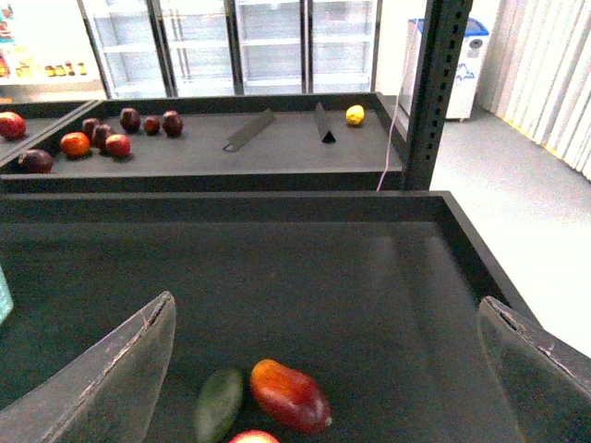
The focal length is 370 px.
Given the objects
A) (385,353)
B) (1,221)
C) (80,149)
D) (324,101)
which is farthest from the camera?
(324,101)

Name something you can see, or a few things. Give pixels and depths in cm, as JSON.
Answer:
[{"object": "black post", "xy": [433, 92], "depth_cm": 71.3}]

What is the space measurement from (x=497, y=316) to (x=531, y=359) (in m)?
0.013

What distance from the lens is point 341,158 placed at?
1132 millimetres

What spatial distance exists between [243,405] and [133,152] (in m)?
0.998

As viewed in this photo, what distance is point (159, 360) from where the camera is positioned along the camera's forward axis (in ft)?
0.290

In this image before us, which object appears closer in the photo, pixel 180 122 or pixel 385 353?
pixel 385 353

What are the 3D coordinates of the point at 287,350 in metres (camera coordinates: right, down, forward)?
(-0.012, 0.189, 0.557)

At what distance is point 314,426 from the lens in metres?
0.430

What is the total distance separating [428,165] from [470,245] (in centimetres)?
21.4

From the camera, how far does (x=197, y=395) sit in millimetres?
493

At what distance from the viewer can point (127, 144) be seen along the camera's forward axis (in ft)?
3.875

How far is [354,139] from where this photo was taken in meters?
1.254

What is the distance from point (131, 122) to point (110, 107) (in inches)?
9.19

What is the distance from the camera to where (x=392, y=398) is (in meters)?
0.491

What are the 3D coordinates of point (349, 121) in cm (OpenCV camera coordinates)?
(20.1, -39.3, 137.7)

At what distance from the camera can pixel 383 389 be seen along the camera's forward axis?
1.645 ft

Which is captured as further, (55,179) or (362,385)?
(55,179)
